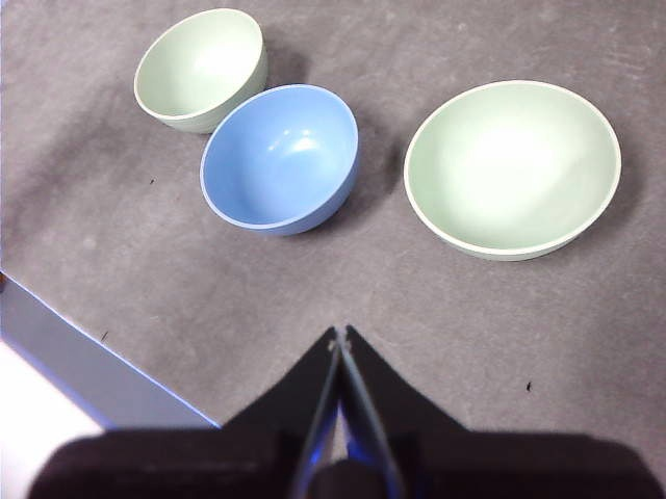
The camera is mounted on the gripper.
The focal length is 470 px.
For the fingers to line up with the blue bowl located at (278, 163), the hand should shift 5.8cm to the left.
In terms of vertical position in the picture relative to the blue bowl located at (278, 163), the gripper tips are further down.
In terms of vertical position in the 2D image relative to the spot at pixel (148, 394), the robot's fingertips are further up.
